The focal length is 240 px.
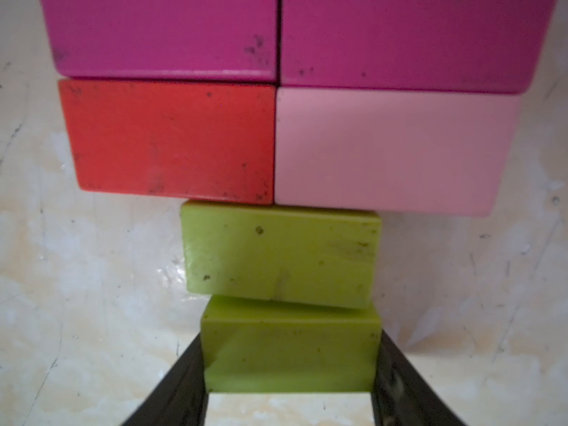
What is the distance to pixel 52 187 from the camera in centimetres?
9.0

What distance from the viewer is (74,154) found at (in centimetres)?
7.0

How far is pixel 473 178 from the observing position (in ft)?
0.208

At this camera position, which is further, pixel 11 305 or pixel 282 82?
pixel 11 305

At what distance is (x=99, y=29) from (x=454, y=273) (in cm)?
12.9

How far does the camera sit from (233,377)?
84 mm

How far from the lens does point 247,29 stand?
0.188 feet

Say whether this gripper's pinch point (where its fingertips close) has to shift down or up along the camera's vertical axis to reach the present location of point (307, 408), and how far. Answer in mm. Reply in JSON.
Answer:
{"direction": "down", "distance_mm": 34}

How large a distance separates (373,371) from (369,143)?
73 millimetres

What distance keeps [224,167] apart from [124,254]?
61 mm

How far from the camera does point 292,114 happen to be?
62 millimetres

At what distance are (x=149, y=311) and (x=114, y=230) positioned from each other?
3.5cm

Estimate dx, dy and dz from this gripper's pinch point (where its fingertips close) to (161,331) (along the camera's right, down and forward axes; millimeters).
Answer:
(-54, -1, 10)

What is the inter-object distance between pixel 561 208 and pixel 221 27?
0.374 feet

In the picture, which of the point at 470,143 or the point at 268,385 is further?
the point at 268,385

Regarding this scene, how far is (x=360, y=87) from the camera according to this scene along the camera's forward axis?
6.0 cm

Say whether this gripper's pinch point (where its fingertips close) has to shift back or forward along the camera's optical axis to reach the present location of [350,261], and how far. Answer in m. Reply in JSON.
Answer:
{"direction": "back", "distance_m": 0.023}

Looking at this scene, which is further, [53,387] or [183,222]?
[53,387]

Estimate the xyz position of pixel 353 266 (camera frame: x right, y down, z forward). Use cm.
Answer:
(2.1, 1.5, 7.3)

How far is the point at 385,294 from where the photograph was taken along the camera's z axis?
9.1cm

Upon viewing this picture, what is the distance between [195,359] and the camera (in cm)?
8.1

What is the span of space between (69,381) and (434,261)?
176mm

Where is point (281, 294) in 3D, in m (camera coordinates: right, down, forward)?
(-0.001, 0.024, 0.078)

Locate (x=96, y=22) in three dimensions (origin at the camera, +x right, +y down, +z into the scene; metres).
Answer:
(-0.048, -0.045, 0.059)

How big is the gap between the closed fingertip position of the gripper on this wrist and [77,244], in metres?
0.092

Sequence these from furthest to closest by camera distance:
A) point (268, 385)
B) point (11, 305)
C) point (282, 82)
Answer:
point (11, 305) > point (268, 385) > point (282, 82)

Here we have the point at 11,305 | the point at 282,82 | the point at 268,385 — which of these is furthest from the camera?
the point at 11,305
